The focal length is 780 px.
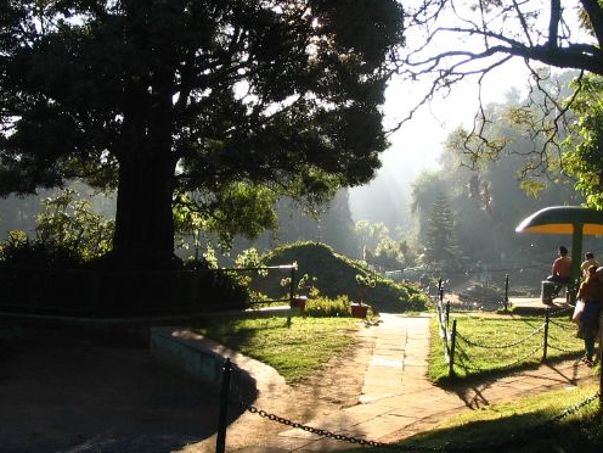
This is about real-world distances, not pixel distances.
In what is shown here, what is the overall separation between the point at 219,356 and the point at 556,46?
6.19m

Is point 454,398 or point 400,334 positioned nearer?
point 454,398

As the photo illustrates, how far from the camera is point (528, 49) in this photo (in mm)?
10149

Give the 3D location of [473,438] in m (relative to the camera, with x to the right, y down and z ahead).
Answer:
(1.36, 1.67, 6.26)

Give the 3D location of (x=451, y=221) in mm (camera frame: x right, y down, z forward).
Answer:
(13406, -501, 69728)

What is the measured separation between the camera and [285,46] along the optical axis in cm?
1309

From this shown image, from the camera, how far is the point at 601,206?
73.1ft

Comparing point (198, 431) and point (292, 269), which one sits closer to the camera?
point (198, 431)

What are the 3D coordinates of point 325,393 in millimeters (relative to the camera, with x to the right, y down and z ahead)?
(284, 1982, 9454)

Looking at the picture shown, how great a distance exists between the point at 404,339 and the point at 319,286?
473 inches

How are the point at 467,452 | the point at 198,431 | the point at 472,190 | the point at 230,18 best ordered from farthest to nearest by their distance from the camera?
the point at 472,190
the point at 230,18
the point at 198,431
the point at 467,452

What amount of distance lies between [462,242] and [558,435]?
68.5 metres

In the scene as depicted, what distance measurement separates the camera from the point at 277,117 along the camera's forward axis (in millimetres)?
14249

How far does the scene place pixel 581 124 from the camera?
2171cm

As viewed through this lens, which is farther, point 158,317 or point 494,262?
point 494,262

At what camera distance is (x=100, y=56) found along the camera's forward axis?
11504 mm

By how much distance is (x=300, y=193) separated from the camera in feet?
53.0

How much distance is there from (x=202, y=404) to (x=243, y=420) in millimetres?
1749

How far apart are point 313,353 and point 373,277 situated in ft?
50.6

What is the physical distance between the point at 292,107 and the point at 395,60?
3.34 m

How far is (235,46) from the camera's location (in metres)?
13.1

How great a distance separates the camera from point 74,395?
1036cm

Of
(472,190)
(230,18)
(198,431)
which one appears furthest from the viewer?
(472,190)
